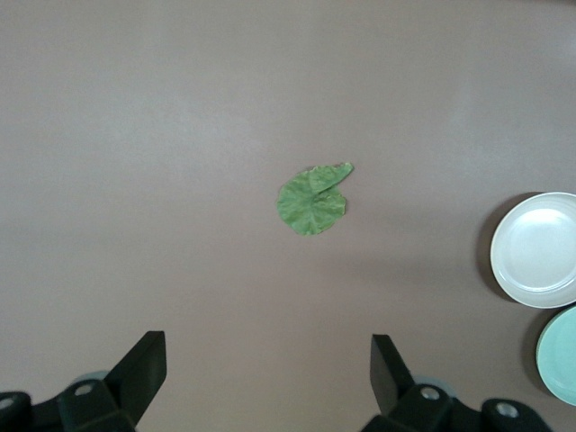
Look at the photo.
The distance between the lens and the surface at (480, 236) is 59.9 centimeters.
Measured point to point, the surface at (62, 138) and the surface at (122, 319) are 33.9 centimeters apart.
The surface at (480, 236) lies at a distance from the surface at (317, 200) of about 28.9 centimeters.
The z-distance from the camera to the surface at (366, 114) is 57.8 centimeters.
